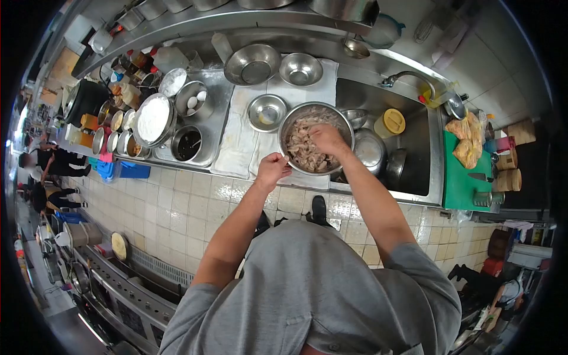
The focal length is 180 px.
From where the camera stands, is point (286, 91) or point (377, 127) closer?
point (286, 91)

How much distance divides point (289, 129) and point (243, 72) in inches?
13.99

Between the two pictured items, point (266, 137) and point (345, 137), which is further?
point (266, 137)

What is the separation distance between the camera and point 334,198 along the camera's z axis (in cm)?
156.8

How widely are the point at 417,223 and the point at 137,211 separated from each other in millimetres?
3429

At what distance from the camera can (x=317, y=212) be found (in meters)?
1.508

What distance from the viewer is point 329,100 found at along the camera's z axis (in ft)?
2.234

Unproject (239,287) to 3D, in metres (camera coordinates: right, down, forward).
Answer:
(-0.076, 0.182, 0.250)

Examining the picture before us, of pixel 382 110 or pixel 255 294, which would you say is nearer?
pixel 255 294

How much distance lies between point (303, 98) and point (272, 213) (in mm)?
1111

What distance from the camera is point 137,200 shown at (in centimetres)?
178.6

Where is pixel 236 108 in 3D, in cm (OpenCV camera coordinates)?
(-20.0, -27.8, 69.2)

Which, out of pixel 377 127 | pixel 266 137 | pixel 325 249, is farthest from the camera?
pixel 377 127

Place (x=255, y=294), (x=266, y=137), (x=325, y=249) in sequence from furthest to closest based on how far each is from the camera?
(x=266, y=137), (x=325, y=249), (x=255, y=294)

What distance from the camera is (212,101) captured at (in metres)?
0.709

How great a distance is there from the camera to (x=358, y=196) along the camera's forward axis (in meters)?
0.446

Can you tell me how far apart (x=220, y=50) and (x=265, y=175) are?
24.12 inches

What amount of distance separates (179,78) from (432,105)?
131.5cm

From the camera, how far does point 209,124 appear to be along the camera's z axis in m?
0.701

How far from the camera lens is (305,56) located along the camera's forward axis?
1.972 ft

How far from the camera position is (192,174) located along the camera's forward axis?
1631 millimetres

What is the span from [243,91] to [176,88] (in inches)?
14.74

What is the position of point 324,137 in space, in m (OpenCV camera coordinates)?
(0.113, -0.115, 0.512)
